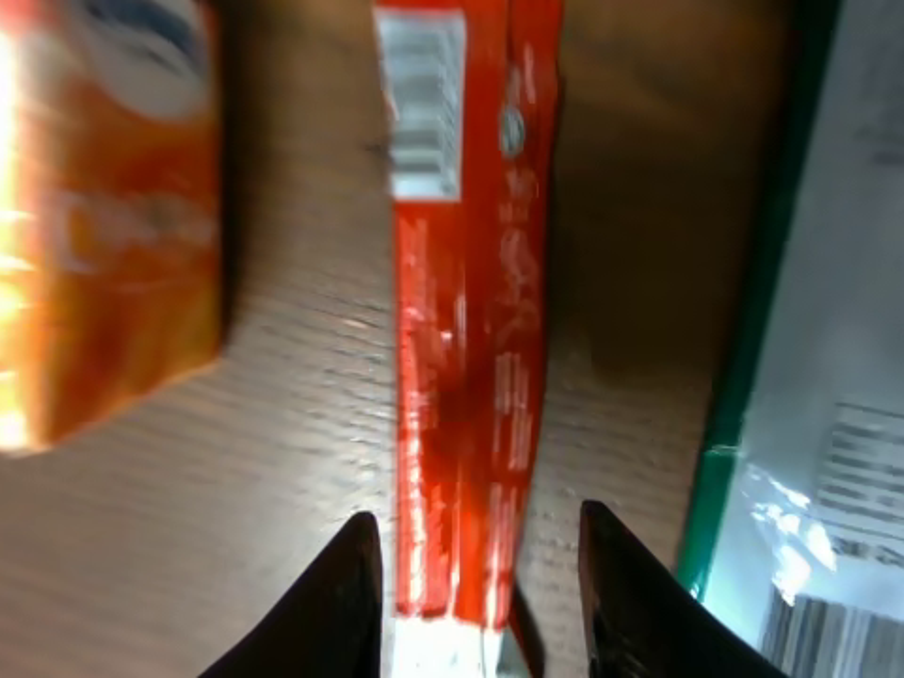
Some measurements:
**The slim red stick packet located at 468,339 — how much sideways and how much up or down to line up?**
0.001 meters to the right, 0.023 meters up.

**Left or right: which way must the jaws travel to line up with the small orange box located at 78,226?**
Left.

**Gripper-frame vertical error to the small orange box located at 78,226?**
0.050 meters up.

**Looking down the gripper's axis, how far ahead of the tips is the slim red stick packet located at 468,339?**
0.033 meters.

